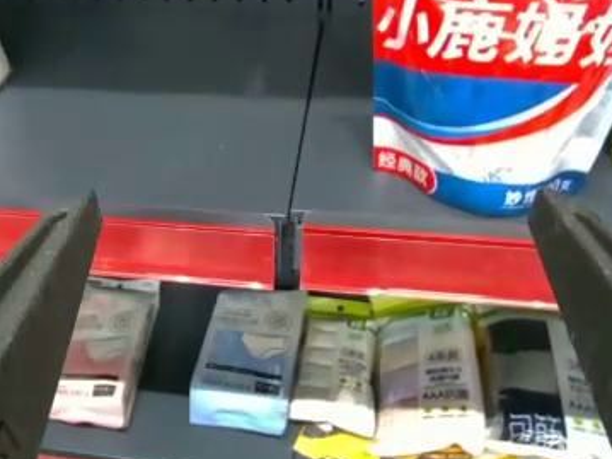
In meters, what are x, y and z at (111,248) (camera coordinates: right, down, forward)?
(-0.121, 0.012, 0.345)

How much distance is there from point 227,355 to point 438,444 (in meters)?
0.26

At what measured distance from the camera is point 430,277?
33.3 centimetres

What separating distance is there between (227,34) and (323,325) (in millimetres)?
387

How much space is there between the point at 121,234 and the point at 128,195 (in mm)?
26

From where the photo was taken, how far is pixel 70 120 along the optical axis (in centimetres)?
41.7

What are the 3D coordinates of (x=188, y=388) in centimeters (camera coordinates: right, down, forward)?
(-14.9, 19.9, 70.8)

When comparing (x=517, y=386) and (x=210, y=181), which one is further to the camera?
(x=517, y=386)

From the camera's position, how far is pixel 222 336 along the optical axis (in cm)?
70.9

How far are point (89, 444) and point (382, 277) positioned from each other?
1.619 ft

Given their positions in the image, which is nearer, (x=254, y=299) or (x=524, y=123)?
(x=524, y=123)

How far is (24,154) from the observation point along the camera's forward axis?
387mm

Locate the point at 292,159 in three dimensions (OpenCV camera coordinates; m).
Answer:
(-0.010, -0.047, 0.381)

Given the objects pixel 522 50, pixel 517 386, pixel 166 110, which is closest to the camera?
pixel 522 50

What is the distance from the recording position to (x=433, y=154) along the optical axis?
32.8 cm

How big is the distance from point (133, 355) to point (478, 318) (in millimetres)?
425

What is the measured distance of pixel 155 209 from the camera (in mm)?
340

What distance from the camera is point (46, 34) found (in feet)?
1.70

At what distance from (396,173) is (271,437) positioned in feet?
1.40

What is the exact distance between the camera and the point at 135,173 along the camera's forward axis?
36.9 centimetres

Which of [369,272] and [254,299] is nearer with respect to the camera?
[369,272]

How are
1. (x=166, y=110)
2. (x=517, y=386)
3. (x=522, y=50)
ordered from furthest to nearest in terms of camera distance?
(x=517, y=386), (x=166, y=110), (x=522, y=50)

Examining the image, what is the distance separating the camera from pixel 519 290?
33.1cm
